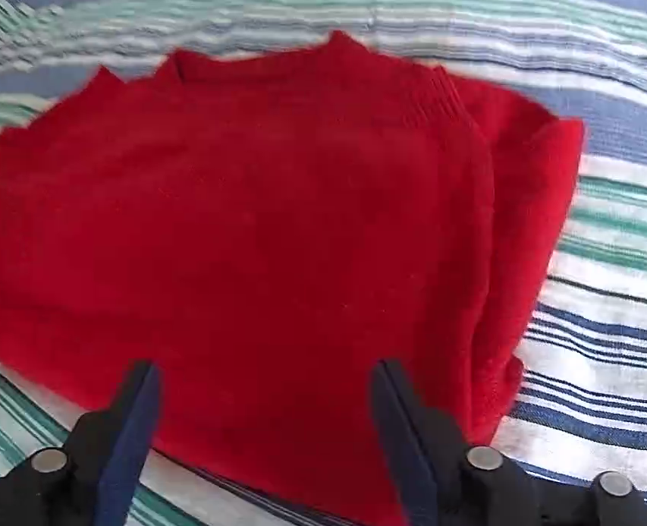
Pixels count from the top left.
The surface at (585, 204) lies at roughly 18 centimeters from the camera.
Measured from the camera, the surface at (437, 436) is 8 centimeters away.
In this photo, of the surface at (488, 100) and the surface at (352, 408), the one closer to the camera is the surface at (352, 408).
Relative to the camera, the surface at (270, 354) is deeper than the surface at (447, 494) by 9 centimeters.
